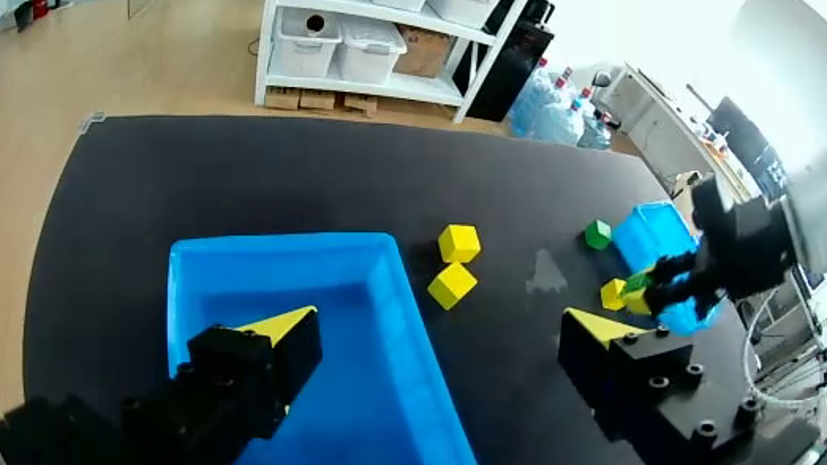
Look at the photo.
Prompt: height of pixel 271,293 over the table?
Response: 0 cm.

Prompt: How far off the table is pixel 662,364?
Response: 23 cm.

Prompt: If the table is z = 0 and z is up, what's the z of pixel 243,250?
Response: 7 cm.

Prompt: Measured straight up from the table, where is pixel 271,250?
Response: 7 cm.

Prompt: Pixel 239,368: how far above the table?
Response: 19 cm.

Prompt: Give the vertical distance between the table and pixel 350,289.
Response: 0 cm.

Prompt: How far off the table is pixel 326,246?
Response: 7 cm.

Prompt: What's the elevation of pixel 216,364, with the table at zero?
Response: 19 cm.

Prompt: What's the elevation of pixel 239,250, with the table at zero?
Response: 7 cm.

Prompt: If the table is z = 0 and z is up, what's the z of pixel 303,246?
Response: 7 cm.

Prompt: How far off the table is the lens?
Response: 28 cm.

